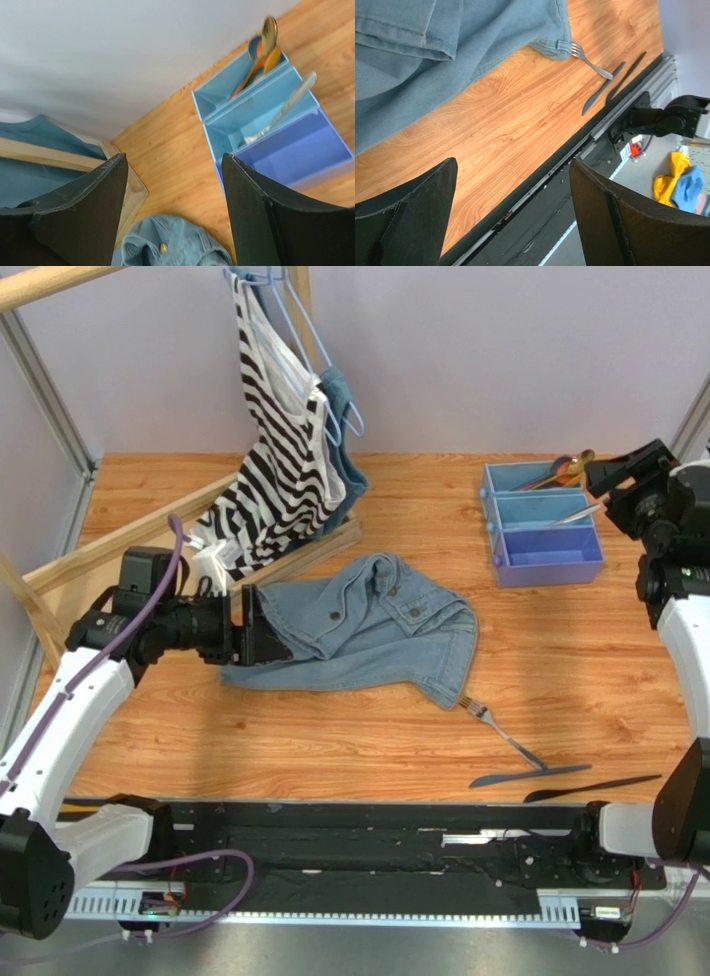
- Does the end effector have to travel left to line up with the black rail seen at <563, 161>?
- No.
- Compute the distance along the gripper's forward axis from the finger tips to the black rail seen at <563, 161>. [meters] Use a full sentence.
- Only counting the approach direction, the black rail seen at <563, 161> is forward of the fingertip plane by 0.17 metres.
